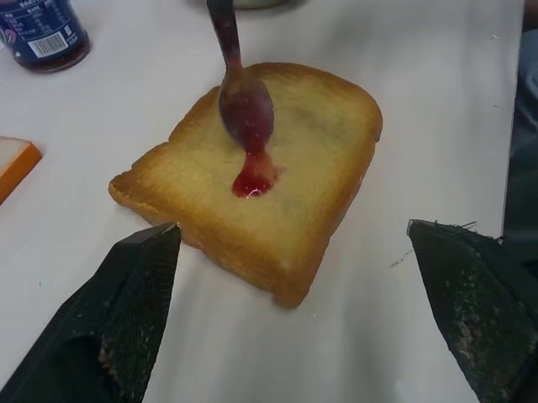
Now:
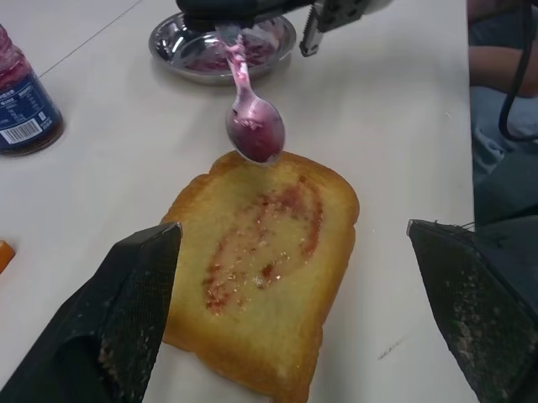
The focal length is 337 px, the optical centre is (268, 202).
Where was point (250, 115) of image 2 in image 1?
moved
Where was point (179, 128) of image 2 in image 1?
[202, 50]
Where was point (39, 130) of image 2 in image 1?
[66, 45]
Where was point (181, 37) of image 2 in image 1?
out of view
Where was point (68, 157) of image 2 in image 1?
[92, 74]
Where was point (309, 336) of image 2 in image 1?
[316, 234]
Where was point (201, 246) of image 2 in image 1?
[213, 148]
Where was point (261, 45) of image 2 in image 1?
out of view
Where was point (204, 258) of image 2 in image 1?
[216, 159]
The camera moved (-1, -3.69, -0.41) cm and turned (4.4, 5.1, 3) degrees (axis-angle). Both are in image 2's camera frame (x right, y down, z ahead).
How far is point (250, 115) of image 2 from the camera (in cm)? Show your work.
Same point in image 1: it moved, so can't triangulate
Estimated depth ≈ 18.0 cm
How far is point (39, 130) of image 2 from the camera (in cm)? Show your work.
Same point in image 1: (66, 45)
Lens distortion: small
With the camera's turn undone = (66, 45) rotated by (-4.4, -5.1, -3) degrees = (23, 79)
Shift in y = 79 - 130 = -51 px
Pixels from centre = 79 - 202 = -123 px
Depth = (focal length · move down - pixels from centre · move ahead) / shift = (337 · (-3.69) - (-123) · (-0.41)) / (-51) = (-1243.53 - 50.43) / (-51) = -1293.96 / (-51) = 25.4 cm
